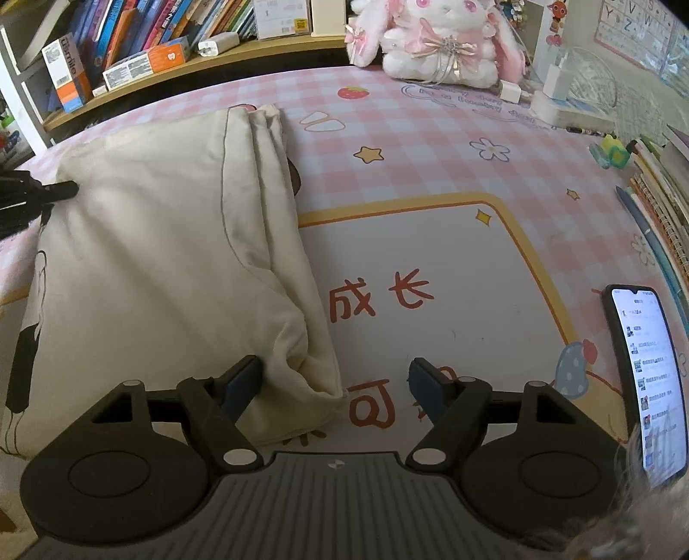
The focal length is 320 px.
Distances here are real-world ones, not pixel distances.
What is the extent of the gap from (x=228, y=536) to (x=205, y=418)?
3.8 cm

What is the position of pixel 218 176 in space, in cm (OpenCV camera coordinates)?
(-8.1, -7.9, 20.9)

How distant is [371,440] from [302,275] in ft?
0.30

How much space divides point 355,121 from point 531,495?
1.087ft

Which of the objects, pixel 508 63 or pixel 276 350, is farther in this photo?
pixel 508 63

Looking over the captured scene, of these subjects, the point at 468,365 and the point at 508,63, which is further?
the point at 508,63

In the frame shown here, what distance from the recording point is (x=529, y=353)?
0.552 feet

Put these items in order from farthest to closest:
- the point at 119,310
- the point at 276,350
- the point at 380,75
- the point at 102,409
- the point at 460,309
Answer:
the point at 380,75 > the point at 460,309 > the point at 119,310 > the point at 276,350 > the point at 102,409

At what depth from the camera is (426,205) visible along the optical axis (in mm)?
229

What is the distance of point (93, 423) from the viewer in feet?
0.20

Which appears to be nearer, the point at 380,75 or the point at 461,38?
the point at 461,38

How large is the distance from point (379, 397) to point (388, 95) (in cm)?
33.9

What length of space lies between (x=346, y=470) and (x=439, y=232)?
191mm

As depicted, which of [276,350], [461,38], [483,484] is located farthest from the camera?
[461,38]

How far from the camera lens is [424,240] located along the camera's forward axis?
0.692ft

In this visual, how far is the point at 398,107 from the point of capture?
31.6 cm

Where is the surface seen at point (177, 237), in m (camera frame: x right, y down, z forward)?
(-0.093, -0.030, 0.176)

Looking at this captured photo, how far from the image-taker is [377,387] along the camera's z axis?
0.521ft

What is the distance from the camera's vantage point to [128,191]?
20.5cm

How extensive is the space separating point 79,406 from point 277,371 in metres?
0.12

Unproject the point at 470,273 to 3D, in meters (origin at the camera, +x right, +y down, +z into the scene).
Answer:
(0.091, -0.010, 0.197)

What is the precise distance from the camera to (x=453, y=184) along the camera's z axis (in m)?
0.24

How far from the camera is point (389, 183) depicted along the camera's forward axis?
0.799 ft
